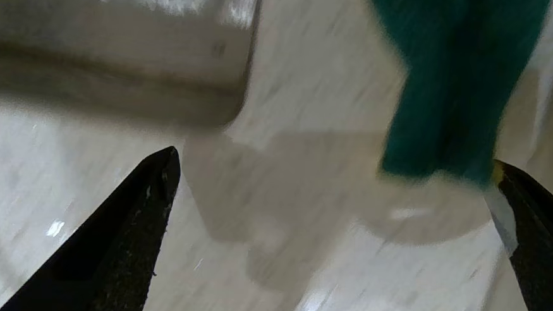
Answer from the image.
### Of the spot at (313, 149) and the green-and-yellow sponge at (458, 49), which sits deeper in the scene? Answer in a sentence.
The spot at (313, 149) is further.

### Depth reading at the spot at (113, 7)? Answer in a sentence.
It's about 5.7 in away.

### Estimate the camera's range to the spot at (291, 48). Tell me briefly.
5.6 in, roughly.

